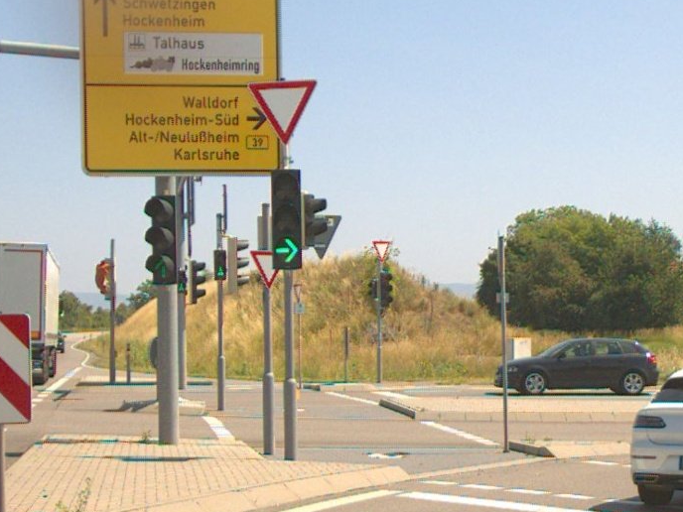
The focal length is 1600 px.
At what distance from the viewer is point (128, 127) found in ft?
70.5

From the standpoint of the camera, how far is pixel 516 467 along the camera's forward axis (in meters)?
20.3

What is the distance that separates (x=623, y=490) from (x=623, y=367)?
946 inches

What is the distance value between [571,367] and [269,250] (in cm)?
1991

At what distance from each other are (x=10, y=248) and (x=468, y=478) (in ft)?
98.2

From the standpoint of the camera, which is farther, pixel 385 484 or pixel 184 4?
pixel 184 4

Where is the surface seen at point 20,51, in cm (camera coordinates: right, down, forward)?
(-427, -259, 2167)

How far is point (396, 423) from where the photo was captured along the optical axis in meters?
29.6

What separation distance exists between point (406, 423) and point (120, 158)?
1017 centimetres

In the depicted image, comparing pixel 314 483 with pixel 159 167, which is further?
pixel 159 167

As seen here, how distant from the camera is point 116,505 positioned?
43.2 ft

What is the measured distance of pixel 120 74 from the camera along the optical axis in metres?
21.5

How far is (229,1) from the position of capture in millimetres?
21728

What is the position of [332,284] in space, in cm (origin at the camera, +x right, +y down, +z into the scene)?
(-44, 128, 7592)

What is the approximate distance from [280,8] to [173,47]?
1545 millimetres

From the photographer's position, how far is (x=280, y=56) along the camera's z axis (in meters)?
21.8

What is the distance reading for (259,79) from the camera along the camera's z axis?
21.7m

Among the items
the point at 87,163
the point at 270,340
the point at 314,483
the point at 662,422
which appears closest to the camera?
the point at 662,422

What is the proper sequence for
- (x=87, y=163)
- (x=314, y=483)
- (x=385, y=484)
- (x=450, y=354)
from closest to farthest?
(x=314, y=483) < (x=385, y=484) < (x=87, y=163) < (x=450, y=354)

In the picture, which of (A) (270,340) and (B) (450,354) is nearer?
(B) (450,354)

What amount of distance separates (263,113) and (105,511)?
749cm

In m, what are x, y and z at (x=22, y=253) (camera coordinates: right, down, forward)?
(-9.09, -0.05, 46.18)

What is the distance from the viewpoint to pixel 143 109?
2152cm
